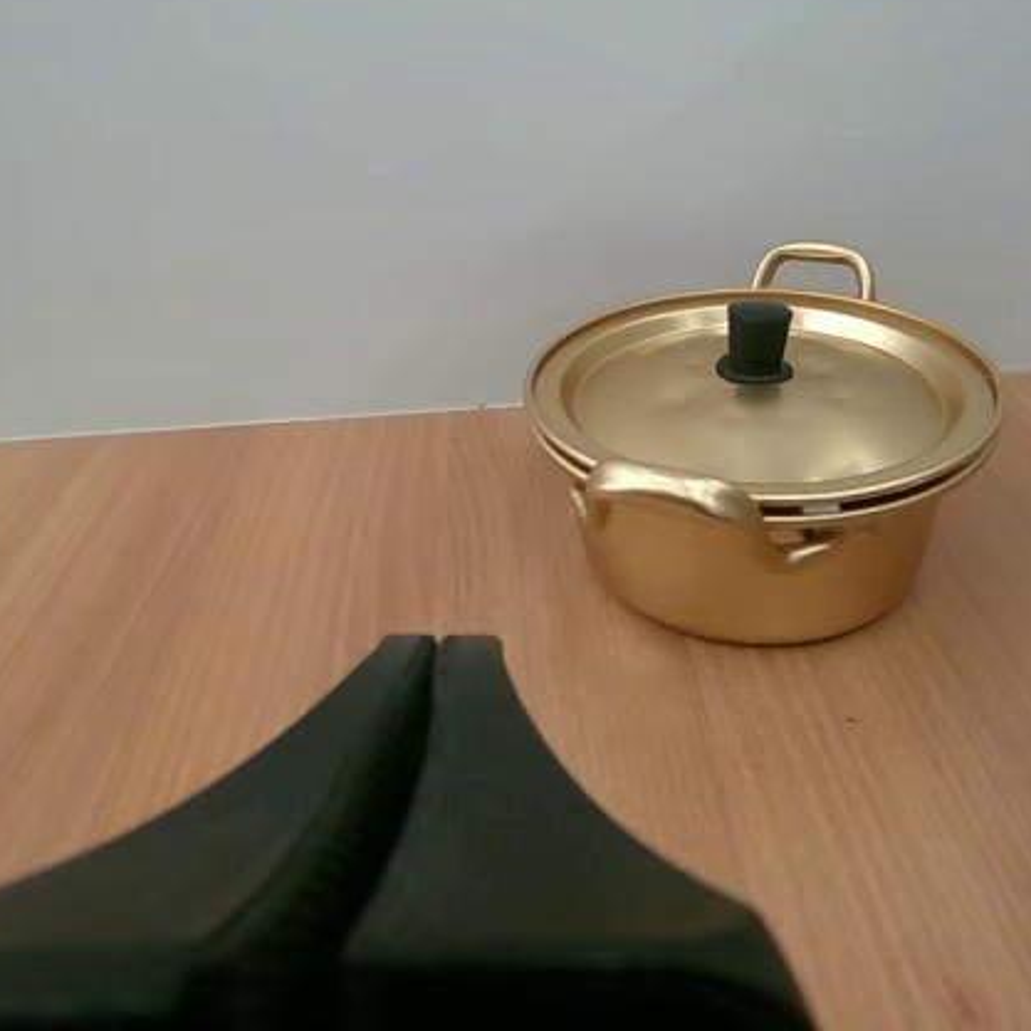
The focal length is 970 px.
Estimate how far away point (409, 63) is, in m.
0.42
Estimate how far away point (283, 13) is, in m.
0.41
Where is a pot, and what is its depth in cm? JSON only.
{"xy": [762, 493], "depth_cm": 28.8}
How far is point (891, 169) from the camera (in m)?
0.46
